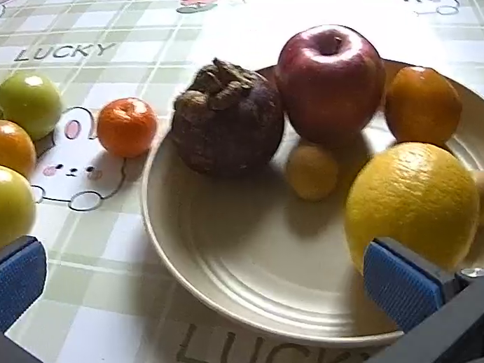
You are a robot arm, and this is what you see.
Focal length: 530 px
<question>If this photo were turned upside down, which would then appear higher in it: the dark mangosteen or the lemon?</question>
<answer>The lemon</answer>
<question>If you rotated the image a full 360 degrees, which side of the dark mangosteen would the red apple be on, right or left?</question>
<answer>Right</answer>
<question>Turn the photo upside down with a half-turn. Is the dark mangosteen then to the right or left of the tangerine at pixel (x=125, y=128)?</question>
<answer>Left</answer>
<question>If the tangerine at pixel (x=125, y=128) and the lemon swapped places, which one would move leftward in the picture, the tangerine at pixel (x=125, y=128) or the lemon?</question>
<answer>The lemon</answer>
<question>Suppose someone exchanges the positions of the orange fruit at pixel (x=1, y=147) and the red apple; where would the orange fruit at pixel (x=1, y=147) sit relative to the red apple in the photo, right or left?</question>
<answer>Right</answer>
<question>Suppose the lemon leans over sideways onto the orange fruit at pixel (x=1, y=147). Which side of the lemon should be propped, right or left, camera's view?</question>
<answer>Left</answer>
